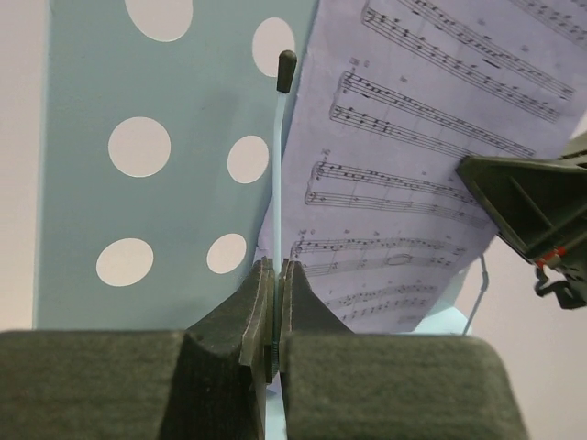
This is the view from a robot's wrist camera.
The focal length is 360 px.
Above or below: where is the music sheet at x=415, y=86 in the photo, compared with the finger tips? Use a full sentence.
The music sheet at x=415, y=86 appears above the finger tips in the photo.
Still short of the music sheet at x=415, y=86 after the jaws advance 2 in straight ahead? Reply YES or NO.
YES
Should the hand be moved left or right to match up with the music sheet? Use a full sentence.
In this image, the music sheet sits on the gripper's right.
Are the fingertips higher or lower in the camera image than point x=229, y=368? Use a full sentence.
In the camera image, the fingertips appear higher than point x=229, y=368.
